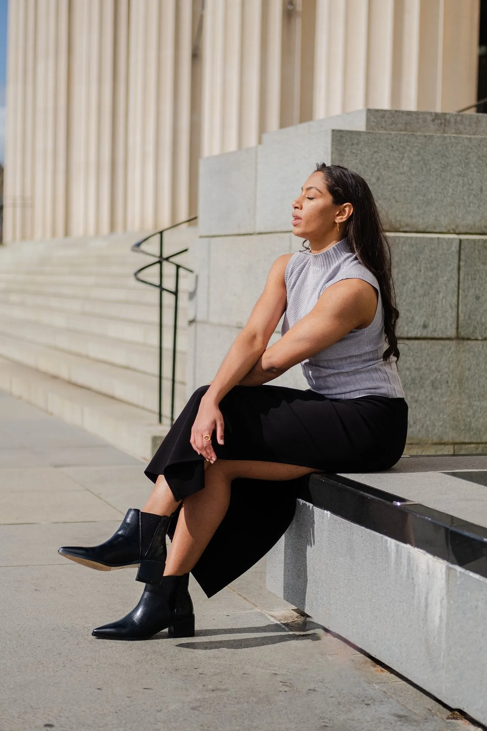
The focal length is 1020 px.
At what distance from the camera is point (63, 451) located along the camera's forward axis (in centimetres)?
834

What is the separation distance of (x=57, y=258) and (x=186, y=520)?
17136mm

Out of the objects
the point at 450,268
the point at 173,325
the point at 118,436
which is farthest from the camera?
the point at 173,325

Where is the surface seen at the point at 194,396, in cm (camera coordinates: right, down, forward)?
(-19, 11, 385)

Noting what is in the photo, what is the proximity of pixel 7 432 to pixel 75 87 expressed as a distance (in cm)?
1816

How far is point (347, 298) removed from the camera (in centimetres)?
393

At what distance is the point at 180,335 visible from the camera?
10500 millimetres

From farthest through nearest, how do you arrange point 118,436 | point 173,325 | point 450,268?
point 173,325 > point 118,436 > point 450,268

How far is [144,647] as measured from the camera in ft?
12.3

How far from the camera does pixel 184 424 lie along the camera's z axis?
3795 mm

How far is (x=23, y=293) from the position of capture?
18.7 m

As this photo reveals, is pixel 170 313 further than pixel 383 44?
Yes

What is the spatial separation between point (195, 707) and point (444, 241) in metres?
3.41

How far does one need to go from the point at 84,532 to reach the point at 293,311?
6.69 ft

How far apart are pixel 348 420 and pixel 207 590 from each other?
870 mm

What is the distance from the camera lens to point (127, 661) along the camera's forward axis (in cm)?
359

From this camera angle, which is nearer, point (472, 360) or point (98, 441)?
point (472, 360)

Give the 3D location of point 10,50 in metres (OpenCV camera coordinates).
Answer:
(-7.18, -9.68, 31.55)

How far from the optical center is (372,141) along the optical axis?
5785 mm

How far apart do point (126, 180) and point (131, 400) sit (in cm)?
1433

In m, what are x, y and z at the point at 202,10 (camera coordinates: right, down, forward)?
(-0.76, -6.66, 19.23)

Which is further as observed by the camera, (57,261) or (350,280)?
(57,261)

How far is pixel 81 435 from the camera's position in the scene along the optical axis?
9281mm
